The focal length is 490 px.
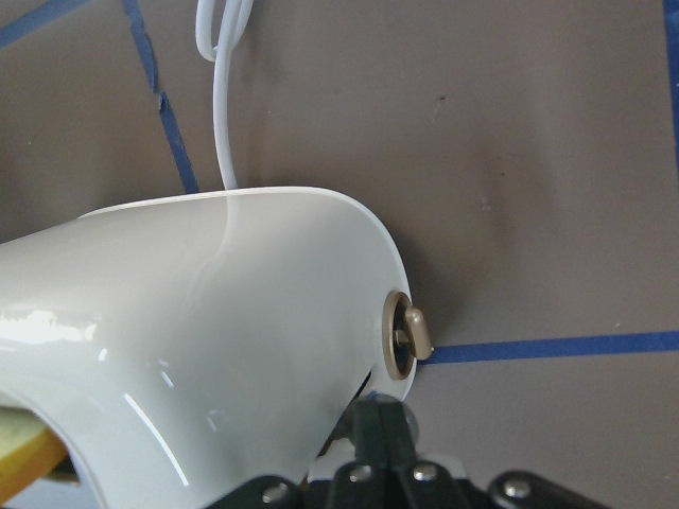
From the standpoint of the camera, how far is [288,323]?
15.6 centimetres

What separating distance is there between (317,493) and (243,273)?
71 millimetres

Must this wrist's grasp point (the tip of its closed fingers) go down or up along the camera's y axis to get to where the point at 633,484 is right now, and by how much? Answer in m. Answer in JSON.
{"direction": "down", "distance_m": 0.057}

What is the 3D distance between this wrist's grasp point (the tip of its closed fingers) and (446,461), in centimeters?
8.6

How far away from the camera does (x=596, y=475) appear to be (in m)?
0.249

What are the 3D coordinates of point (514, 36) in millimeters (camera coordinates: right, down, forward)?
(70, -88, 199)

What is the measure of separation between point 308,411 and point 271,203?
0.345 ft

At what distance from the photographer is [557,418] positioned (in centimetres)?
24.7

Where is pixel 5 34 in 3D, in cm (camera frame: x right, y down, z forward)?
(-20.4, -13.4, 29.7)

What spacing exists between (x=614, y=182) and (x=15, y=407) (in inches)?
9.24

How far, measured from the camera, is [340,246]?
0.198 metres

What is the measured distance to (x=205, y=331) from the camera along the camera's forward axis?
0.444 ft

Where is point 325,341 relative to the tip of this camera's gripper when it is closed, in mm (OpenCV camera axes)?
(-17, -28, 6)

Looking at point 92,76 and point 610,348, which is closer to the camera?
point 610,348

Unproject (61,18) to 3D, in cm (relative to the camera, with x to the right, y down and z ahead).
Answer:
(-15.8, -13.3, 27.6)

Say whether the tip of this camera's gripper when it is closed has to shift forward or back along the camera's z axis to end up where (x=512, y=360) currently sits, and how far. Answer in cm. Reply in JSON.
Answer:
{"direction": "forward", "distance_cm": 8.5}

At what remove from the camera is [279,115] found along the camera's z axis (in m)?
0.247

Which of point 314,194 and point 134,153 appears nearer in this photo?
point 314,194

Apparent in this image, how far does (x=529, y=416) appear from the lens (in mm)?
252

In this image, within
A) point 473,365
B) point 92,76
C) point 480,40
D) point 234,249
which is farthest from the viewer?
point 92,76

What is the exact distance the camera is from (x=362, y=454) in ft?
0.410

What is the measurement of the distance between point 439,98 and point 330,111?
0.052 m

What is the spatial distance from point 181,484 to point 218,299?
0.050m

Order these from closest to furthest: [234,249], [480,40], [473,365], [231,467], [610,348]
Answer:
[231,467]
[234,249]
[480,40]
[610,348]
[473,365]

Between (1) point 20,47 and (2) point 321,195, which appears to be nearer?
(2) point 321,195

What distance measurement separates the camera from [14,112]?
12.31 inches

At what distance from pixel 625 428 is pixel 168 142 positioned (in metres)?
0.279
